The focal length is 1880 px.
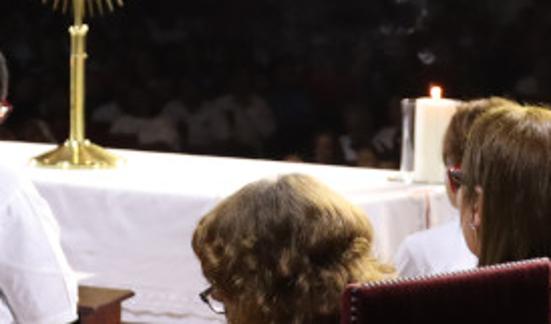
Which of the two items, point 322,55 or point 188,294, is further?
point 322,55

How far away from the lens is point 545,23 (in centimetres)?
865

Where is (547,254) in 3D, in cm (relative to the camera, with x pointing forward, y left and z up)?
(244, -35, -12)

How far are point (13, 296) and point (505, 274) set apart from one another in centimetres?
108

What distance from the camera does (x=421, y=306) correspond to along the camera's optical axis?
6.92ft

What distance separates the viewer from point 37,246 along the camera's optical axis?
3033 mm

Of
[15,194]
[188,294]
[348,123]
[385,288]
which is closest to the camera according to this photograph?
[385,288]

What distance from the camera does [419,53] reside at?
9040 mm

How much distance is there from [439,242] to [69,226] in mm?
1138

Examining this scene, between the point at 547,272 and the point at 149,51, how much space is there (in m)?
7.53

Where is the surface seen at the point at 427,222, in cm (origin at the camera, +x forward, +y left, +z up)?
(398, -32, -13)

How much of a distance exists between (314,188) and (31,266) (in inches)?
39.8

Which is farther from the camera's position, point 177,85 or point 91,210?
point 177,85

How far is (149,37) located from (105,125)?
2.17ft

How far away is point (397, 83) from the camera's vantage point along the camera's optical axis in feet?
29.6

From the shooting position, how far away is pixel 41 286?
9.96 feet

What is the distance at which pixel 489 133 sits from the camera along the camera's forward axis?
2.42 m

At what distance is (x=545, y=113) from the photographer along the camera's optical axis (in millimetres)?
2455

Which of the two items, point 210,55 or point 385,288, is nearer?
point 385,288

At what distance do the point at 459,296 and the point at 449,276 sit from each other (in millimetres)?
25

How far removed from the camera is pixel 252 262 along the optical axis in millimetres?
2072

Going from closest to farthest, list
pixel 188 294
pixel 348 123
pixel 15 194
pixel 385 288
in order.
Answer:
pixel 385 288
pixel 15 194
pixel 188 294
pixel 348 123

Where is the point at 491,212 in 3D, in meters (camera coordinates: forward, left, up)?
(2.40, -0.27, -0.06)
